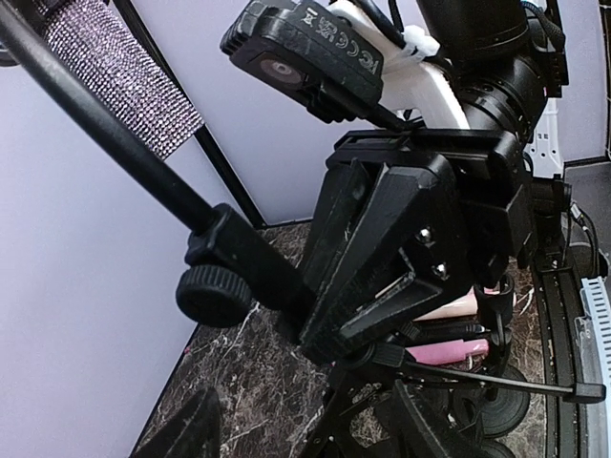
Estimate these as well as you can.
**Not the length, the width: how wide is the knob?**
2 cm.

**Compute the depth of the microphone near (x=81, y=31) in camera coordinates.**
11 cm.

